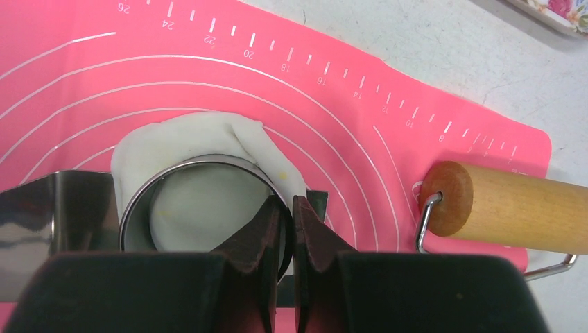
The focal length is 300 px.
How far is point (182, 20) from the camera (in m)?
0.14
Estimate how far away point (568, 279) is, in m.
0.21
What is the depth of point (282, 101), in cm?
15.1
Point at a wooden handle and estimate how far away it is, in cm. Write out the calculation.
Location: (507, 208)
Endpoints: (501, 243), (510, 173)
Size in the image = √((510 − 501)² + (243 − 173)²) = 71 px
Actual size ≈ 3.6 cm
Distance = focal length × actual size ÷ size in the image = 300 × 3.6 ÷ 71 = 15.2 cm
